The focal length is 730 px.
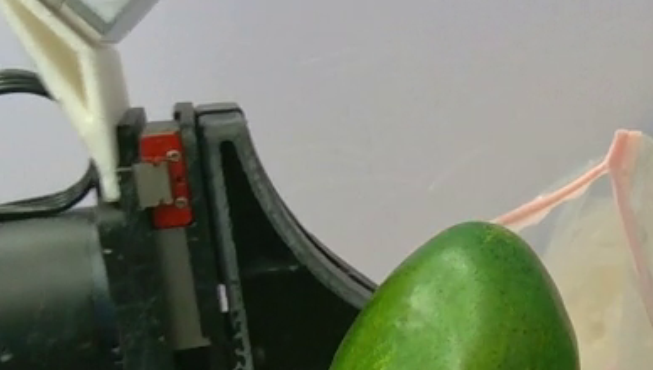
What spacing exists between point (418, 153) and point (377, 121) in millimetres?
45

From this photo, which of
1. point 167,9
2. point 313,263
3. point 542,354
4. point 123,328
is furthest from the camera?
point 167,9

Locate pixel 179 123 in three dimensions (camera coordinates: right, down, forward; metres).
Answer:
(-0.031, -0.013, 0.169)

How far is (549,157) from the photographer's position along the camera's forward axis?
64.8 cm

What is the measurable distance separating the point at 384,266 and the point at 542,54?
0.228 meters

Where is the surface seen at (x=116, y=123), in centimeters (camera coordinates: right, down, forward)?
(-4.3, -1.2, 16.6)

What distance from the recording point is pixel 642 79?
656mm

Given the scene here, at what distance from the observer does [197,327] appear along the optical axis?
0.172 m

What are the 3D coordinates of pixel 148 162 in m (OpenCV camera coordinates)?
(-0.036, -0.004, 0.163)

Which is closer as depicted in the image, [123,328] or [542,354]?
[542,354]

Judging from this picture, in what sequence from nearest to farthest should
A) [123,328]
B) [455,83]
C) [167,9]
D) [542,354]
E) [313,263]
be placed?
[542,354] < [123,328] < [313,263] < [167,9] < [455,83]

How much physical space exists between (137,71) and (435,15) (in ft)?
0.748

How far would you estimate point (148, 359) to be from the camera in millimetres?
168

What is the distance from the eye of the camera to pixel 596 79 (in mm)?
644

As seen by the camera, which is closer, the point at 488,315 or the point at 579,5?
the point at 488,315

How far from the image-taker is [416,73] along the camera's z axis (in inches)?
23.65

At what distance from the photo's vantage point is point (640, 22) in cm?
64.4

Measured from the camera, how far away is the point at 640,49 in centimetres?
64.9

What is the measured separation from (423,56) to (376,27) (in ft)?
0.147

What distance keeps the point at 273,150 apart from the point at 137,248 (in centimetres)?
42.2

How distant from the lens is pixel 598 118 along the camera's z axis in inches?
25.70

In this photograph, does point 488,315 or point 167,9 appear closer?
point 488,315
